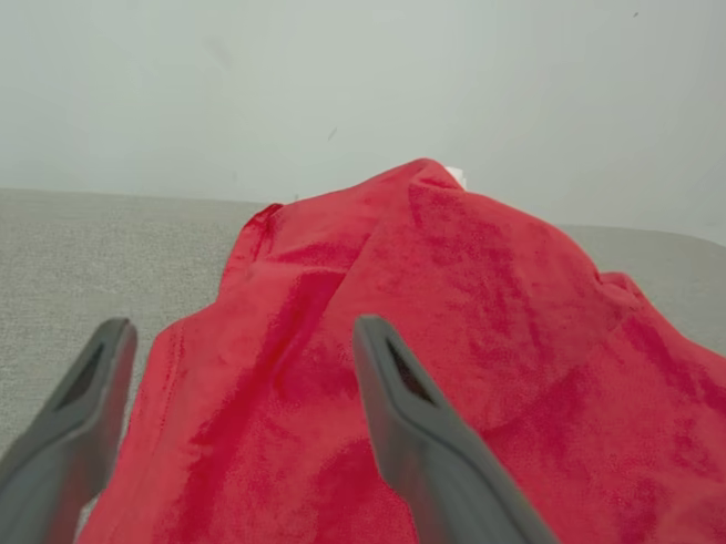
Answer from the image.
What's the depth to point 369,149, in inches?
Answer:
28.3 inches.
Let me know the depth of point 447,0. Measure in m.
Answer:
0.655 meters.
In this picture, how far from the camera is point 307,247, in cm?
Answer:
25.5 centimeters.
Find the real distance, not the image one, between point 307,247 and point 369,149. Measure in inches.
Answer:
19.2 inches.
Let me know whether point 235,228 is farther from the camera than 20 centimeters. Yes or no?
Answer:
Yes.
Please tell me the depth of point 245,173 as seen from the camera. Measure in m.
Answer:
0.676 meters.
